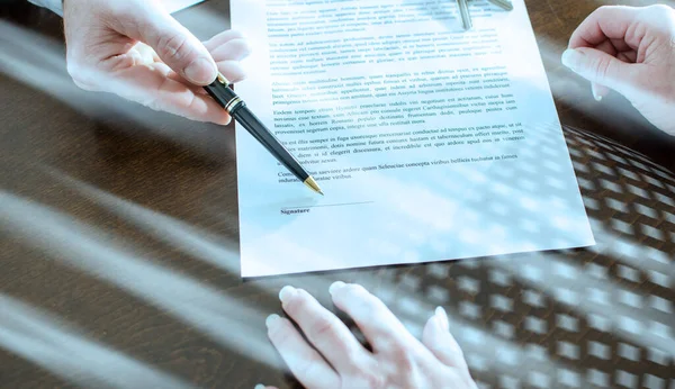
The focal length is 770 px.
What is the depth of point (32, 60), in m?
0.486
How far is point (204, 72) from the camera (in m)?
0.440
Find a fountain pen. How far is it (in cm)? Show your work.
Location: (257, 128)
Endpoints: (212, 82), (321, 193)
Apparent size = √((321 - 212)² + (193 - 82)²) = 156 px
Physical size ≈ 9.0 cm
Distance = focal length · physical size / apparent size = 770 · 9.0 / 156 = 44.4 cm
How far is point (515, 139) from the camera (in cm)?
46.2
